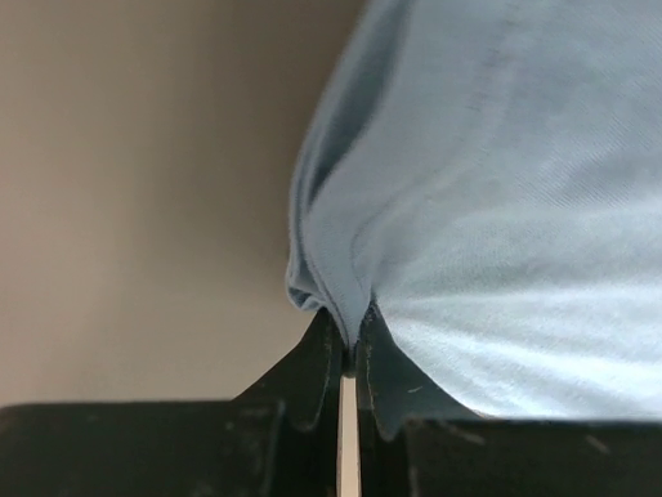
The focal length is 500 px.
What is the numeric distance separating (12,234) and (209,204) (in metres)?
0.06

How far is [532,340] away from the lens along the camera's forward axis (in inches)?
5.93

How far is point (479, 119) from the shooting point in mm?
107

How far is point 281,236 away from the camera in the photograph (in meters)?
0.14

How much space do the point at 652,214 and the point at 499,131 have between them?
0.04 metres

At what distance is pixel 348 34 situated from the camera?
0.10 meters

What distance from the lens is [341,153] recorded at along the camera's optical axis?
0.12m

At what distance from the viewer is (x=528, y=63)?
0.321 ft

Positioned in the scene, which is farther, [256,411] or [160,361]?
[160,361]

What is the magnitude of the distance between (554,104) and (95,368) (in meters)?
0.18

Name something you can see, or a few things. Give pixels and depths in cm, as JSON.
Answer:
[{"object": "brown table", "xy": [97, 160], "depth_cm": 12.4}, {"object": "blue-grey t-shirt", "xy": [533, 198], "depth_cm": 11.7}]

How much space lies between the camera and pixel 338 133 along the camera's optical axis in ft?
0.37

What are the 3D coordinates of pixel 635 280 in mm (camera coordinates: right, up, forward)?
(81, -8, 131)

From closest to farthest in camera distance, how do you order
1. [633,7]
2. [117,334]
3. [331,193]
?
[633,7] < [331,193] < [117,334]

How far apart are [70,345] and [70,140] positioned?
0.299 ft

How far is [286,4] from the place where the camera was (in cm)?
9.5

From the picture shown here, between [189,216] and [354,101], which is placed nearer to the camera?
[354,101]

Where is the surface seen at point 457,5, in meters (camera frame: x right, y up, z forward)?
(0.024, 0.045, 0.092)
